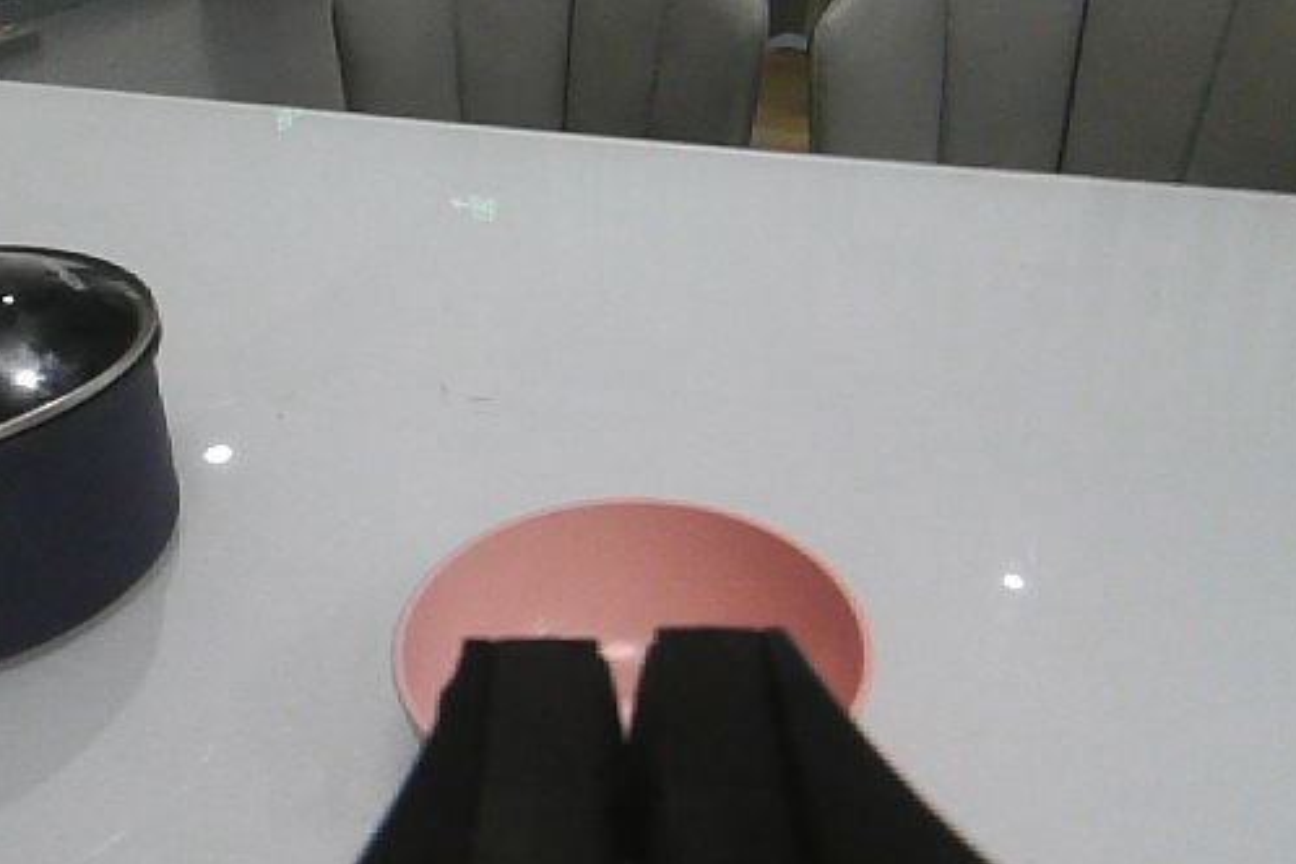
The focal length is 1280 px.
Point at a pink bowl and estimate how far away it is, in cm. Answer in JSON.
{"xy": [618, 568], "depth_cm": 42.9}
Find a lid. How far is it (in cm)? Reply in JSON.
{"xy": [22, 331], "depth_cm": 46.2}
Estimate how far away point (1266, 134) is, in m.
1.131
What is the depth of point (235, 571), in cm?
48.9
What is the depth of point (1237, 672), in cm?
43.5
